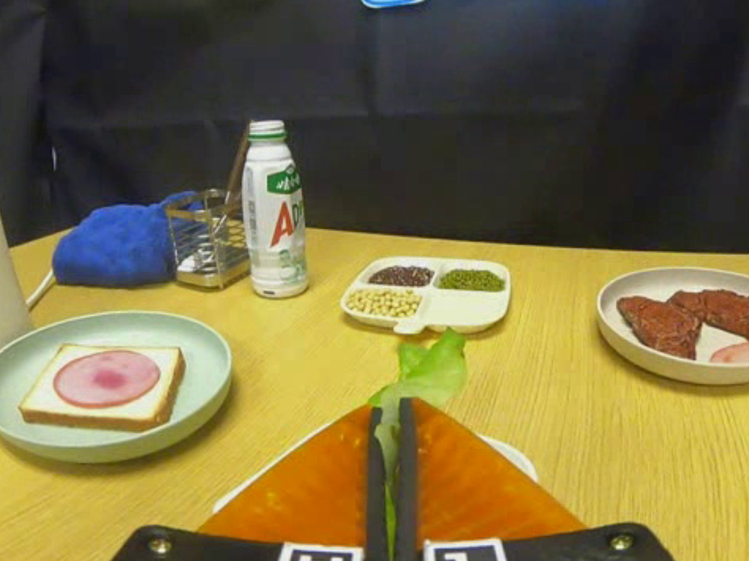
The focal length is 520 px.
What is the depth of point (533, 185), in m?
0.697
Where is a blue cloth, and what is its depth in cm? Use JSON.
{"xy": [109, 252], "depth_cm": 54.5}
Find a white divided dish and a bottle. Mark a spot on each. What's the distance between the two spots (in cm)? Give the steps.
White divided dish: at (462, 312), depth ≈ 46.4 cm
Bottle: at (272, 185), depth ≈ 50.9 cm
Gap in the image plane ≈ 22.9 cm
Depth gap = 50.9 − 46.4 = 4.5 cm
Distance = √(gap in the image plane² + depth gap²) = √(22.9² + 4.5²) = 23.3 cm
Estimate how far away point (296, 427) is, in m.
0.306
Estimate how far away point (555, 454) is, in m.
0.266
